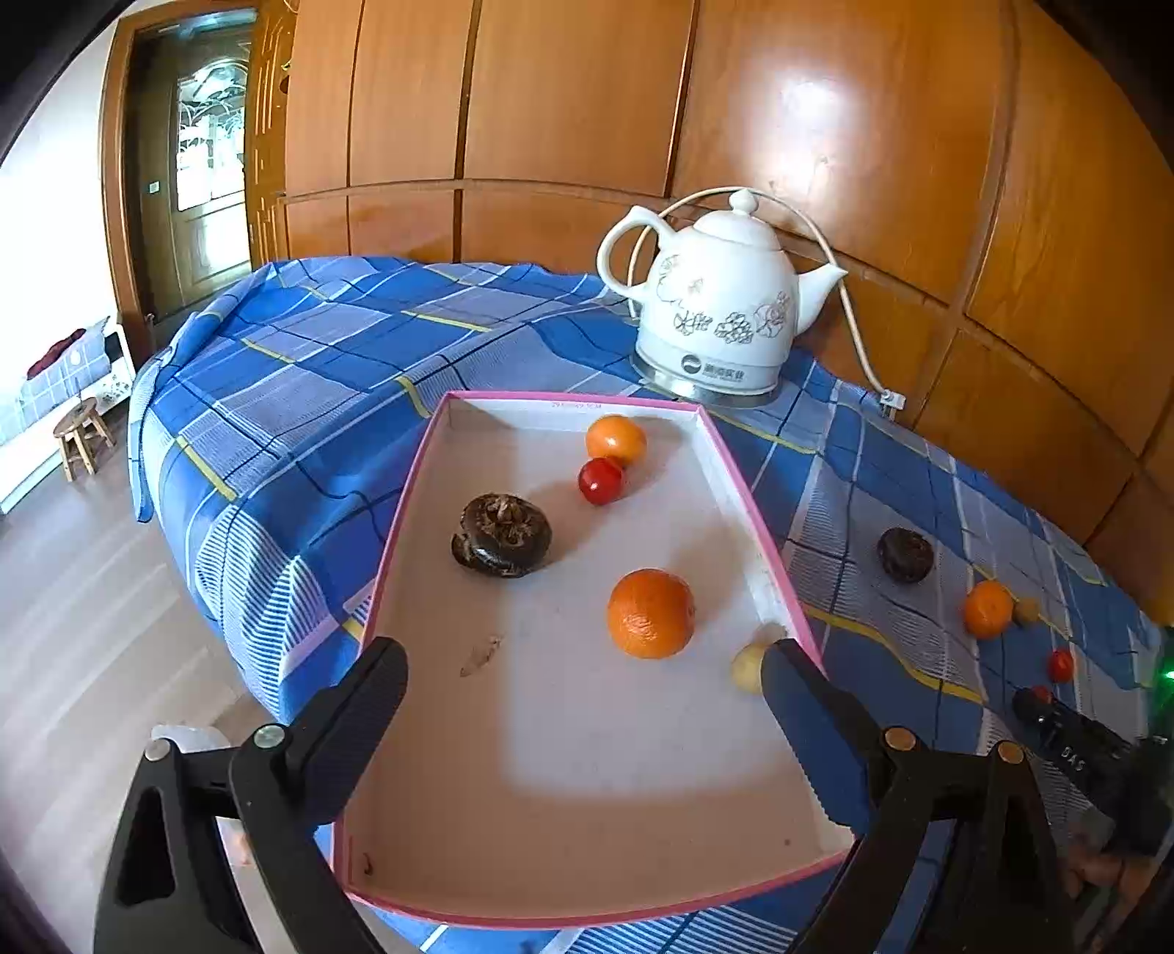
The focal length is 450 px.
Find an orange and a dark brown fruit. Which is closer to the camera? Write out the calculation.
Orange: pixel (650, 607), depth ≈ 17.7 cm
Dark brown fruit: pixel (907, 555), depth ≈ 24.2 cm
Compare the depths: 17.7 < 24.2
Closer: orange
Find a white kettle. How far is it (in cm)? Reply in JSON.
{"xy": [723, 299], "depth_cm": 32.9}
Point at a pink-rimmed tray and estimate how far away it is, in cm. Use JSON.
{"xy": [577, 780], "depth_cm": 15.3}
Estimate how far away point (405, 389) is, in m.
0.320
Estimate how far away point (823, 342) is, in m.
0.475
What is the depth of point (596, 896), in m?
0.118
